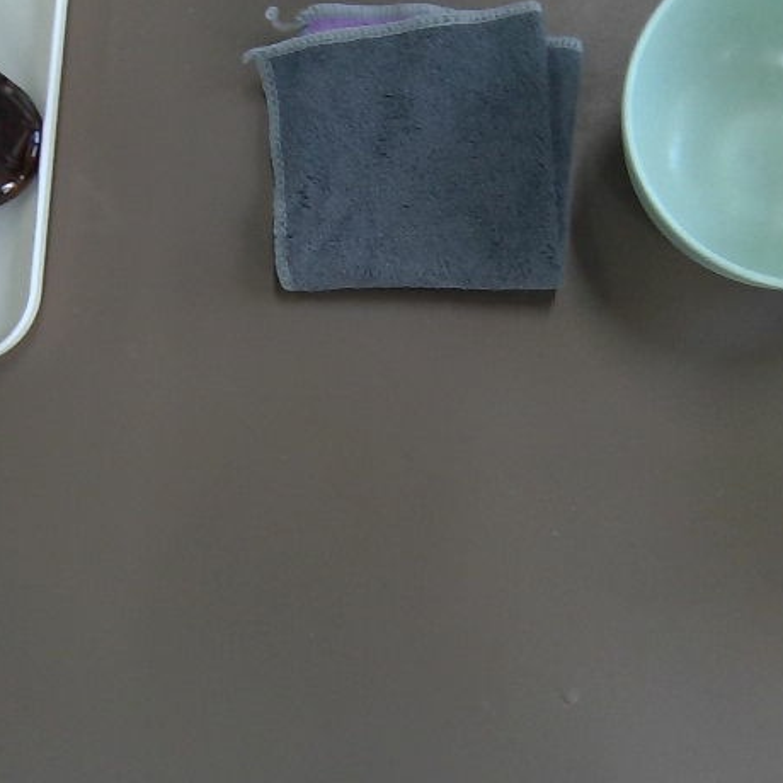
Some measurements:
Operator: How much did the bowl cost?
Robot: The photo can't tell us what the bowl cost.
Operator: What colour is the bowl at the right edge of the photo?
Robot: Pale mint green
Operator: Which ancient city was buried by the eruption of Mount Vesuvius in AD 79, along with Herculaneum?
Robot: Pompeii was buried by that eruption.
Operator: Please tell me the depth of the object at x=417, y=155 as seen from the camera. Give it in m. Use a full sentence.
Robot: The range from the camera to the object at x=417, y=155 is 0.342m.
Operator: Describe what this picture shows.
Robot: A folded cloth lies on a plain brownish-grey surface, with part of a bowl to its right and the edge of a white tray holding a dark, shiny object to its left.
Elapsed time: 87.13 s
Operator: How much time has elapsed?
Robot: The elapsed time is 87.13 s.
